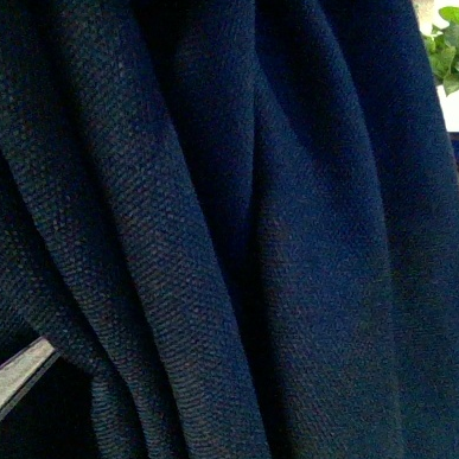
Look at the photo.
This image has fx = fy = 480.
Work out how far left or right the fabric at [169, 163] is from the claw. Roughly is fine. Left: 2 cm
